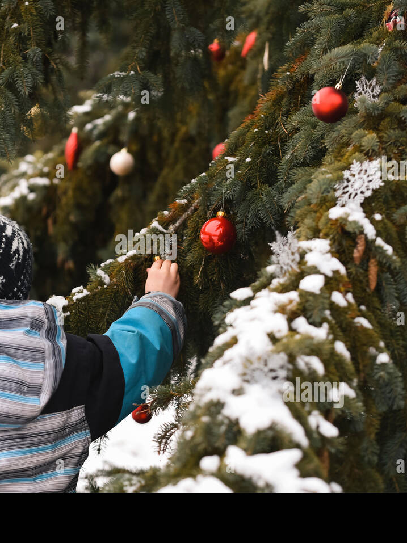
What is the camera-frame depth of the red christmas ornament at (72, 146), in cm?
359.6
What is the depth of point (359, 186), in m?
1.443
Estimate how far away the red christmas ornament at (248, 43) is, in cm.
326.8
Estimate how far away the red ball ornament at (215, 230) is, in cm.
188.4
